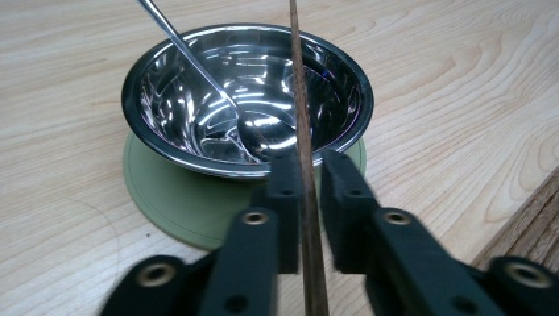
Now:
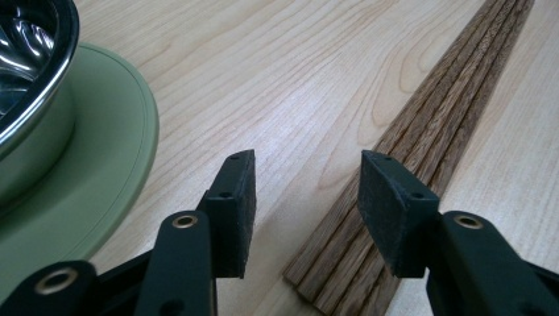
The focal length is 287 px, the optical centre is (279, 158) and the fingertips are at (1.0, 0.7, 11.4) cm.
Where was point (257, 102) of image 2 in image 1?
[431, 150]
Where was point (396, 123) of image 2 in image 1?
[542, 190]
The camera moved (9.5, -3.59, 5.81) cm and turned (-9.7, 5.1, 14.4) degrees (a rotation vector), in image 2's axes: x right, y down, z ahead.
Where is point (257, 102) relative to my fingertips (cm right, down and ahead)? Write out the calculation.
Match in image 1: (431, 150)
Lens distortion: small
Corrected for the turn = (431, 150) rotated by (9.7, -5.1, -14.4) degrees = (391, 68)
Disparity in x = 391 - 257 = 134 px
Pixels from centre = 391 - 279 = 112 px
Depth = (focal length * move right - pixels from centre * move ahead) / disparity = (287 * 9.5 - 112 * 5.81) / 134 = (2726.5 - 650.72) / 134 = 2075.78 / 134 = 15.5 cm
Right of the camera = (x - centre x) * depth / focal length = (257 - 279) * 15.5 / 287 = -1.2 cm
Down from the camera = (y - centre y) * depth / focal length = (102 - 158) * 15.5 / 287 = -3.0 cm
Offset = (right, down, depth) - fingertips = (-1.2, -3.0, 15.5) - (1.0, 0.7, 11.4) = (-2.2, -3.7, 4.1) cm
Between the fingers? no
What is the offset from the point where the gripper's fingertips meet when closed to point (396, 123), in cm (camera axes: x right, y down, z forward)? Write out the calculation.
Match in image 1: (542, 190)
Lens distortion: small
Corrected for the turn = (542, 190) rotated by (9.7, -5.1, -14.4) degrees = (496, 82)
Disparity in x = 496 - 396 = 100 px
Pixels from centre = 496 - 279 = 217 px
Depth = (focal length * move right - pixels from centre * move ahead) / disparity = (287 * 9.5 - 217 * 5.81) / 100 = (2726.5 - 1260.77) / 100 = 1465.73 / 100 = 14.7 cm
Right of the camera = (x - centre x) * depth / focal length = (396 - 279) * 14.7 / 287 = 6.0 cm
Down from the camera = (y - centre y) * depth / focal length = (123 - 158) * 14.7 / 287 = -1.8 cm
Offset = (right, down, depth) - fingertips = (6.0, -1.8, 14.7) - (1.0, 0.7, 11.4) = (5.0, -2.5, 3.3) cm
Between the fingers? no
